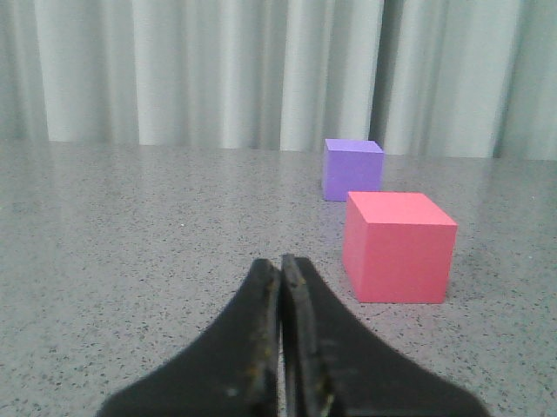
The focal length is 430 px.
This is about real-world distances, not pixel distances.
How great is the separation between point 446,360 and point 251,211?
0.818ft

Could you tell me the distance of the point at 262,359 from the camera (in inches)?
2.75

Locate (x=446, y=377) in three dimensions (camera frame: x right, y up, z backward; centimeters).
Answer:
(9.1, -10.2, -23.3)

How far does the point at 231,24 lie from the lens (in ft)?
2.109

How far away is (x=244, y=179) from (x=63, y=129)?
0.342m

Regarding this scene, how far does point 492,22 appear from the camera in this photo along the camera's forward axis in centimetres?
66.3

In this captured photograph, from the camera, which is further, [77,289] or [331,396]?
[77,289]

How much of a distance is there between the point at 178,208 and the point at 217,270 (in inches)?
5.44

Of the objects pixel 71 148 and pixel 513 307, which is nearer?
pixel 513 307

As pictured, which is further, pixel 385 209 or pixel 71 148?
pixel 71 148

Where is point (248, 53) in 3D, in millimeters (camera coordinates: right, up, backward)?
(-49, 215, -675)

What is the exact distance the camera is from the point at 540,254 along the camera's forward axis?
38.2 cm

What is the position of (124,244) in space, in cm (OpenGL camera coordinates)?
(-13.2, -4.7, -36.6)

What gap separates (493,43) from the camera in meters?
0.671

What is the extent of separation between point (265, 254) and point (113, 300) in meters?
0.124

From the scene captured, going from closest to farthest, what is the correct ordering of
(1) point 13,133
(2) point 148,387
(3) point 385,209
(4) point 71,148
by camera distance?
1. (2) point 148,387
2. (3) point 385,209
3. (4) point 71,148
4. (1) point 13,133

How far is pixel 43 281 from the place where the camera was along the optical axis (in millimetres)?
305

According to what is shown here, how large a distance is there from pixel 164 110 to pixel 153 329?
50.1cm

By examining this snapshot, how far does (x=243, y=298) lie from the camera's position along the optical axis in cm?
9.6

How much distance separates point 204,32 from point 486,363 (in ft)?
1.960

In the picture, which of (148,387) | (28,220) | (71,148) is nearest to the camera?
(148,387)

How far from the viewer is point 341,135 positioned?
72.6 centimetres

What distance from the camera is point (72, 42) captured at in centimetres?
65.9
